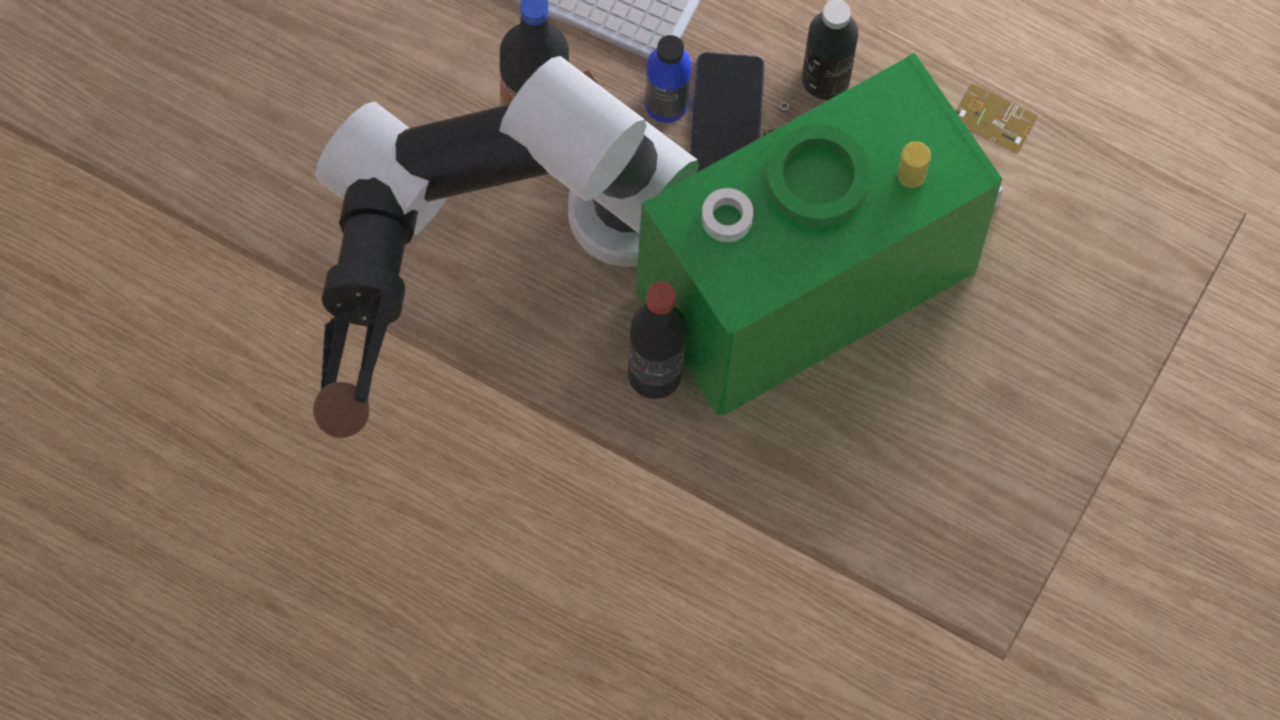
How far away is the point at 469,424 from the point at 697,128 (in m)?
0.781

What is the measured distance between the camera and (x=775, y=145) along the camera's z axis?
4.129 meters

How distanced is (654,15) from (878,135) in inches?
16.35

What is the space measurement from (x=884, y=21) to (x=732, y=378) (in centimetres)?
120.3

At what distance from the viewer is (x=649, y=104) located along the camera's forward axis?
14.475 ft

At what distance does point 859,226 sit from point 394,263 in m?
0.498

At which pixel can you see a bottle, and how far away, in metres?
[830, 51], 4.337 metres

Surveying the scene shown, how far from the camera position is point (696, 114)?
4431 millimetres

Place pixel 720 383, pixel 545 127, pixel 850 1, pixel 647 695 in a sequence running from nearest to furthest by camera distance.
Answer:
pixel 545 127 < pixel 720 383 < pixel 647 695 < pixel 850 1

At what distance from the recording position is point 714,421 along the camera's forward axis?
430.7 cm

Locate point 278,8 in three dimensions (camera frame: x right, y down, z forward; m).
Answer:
(-0.413, -0.401, 4.474)

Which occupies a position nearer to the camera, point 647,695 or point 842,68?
point 842,68

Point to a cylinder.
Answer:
(914, 164)

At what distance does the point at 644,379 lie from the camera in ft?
13.996

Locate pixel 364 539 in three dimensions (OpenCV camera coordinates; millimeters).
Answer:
(-352, 229, 5005)

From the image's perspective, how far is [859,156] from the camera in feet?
13.541

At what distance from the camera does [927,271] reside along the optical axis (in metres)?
4.272

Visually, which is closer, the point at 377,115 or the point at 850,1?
the point at 377,115

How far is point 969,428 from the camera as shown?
169.75 inches
